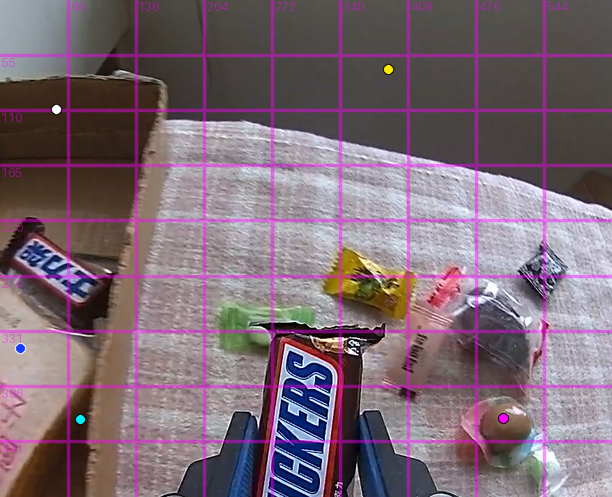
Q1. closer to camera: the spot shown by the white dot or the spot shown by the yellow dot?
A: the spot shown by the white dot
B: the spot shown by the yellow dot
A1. A

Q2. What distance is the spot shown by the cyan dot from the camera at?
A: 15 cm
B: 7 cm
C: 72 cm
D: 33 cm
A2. A

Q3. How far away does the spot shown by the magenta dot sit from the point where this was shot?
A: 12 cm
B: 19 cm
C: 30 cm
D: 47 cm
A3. B

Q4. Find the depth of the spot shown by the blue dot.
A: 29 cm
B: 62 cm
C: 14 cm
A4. C

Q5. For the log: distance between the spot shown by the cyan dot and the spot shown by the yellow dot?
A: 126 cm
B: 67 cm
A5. B

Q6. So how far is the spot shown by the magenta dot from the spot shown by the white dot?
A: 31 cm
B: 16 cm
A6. A

